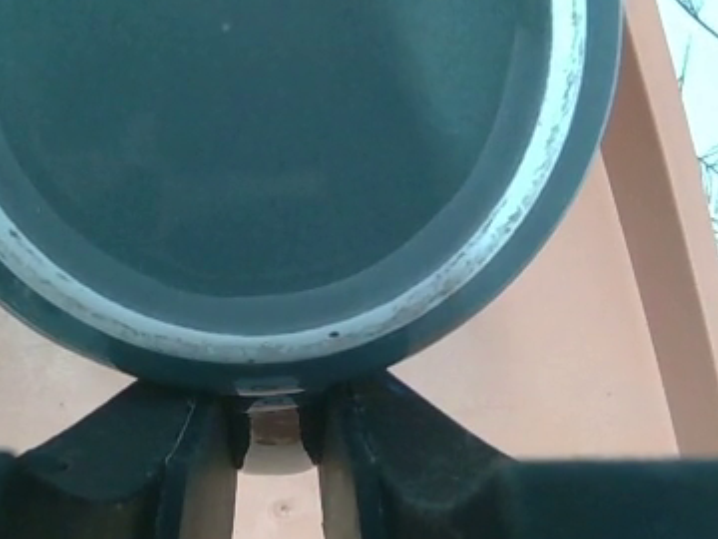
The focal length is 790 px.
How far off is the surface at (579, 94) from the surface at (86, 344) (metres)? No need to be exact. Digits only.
0.06

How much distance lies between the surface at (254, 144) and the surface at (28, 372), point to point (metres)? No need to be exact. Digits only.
0.12

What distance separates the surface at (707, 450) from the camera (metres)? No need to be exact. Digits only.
0.21

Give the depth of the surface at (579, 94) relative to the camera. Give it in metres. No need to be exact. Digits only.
0.09

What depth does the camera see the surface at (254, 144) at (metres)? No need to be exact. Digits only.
0.09

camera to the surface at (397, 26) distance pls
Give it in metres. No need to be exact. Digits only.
0.08

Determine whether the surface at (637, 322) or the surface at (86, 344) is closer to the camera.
surface at (86, 344)

